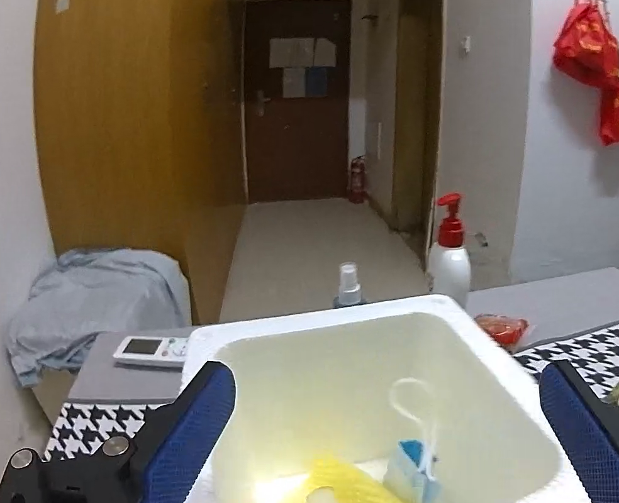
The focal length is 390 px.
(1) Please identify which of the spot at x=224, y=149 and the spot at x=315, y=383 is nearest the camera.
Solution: The spot at x=315, y=383
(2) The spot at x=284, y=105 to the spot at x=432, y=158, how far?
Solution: About 1.92 m
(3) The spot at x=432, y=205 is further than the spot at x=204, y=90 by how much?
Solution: About 0.42 m
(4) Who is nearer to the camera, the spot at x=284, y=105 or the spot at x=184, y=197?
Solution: The spot at x=184, y=197
